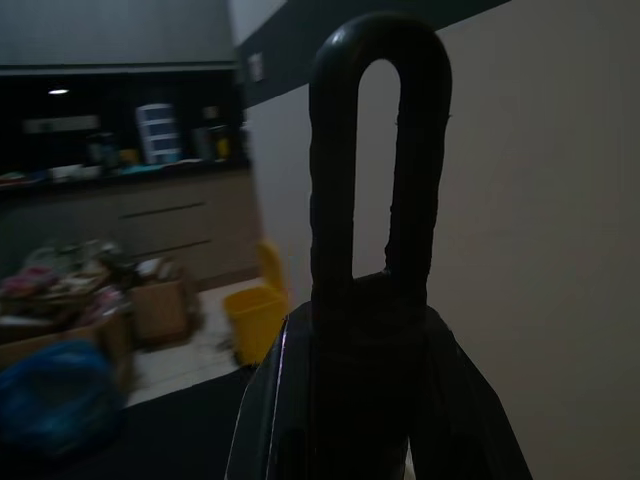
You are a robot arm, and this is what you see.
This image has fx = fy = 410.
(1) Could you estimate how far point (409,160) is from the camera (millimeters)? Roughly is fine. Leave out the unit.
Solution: 71
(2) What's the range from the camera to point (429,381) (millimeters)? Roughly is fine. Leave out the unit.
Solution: 76
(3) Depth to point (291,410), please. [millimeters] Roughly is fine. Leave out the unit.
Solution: 66
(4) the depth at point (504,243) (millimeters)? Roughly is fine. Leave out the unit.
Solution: 590
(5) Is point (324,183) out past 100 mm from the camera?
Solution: no
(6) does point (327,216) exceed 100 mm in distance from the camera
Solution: no
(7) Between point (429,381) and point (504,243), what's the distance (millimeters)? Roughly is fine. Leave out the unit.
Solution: 571
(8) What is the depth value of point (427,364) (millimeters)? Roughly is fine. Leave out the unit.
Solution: 78
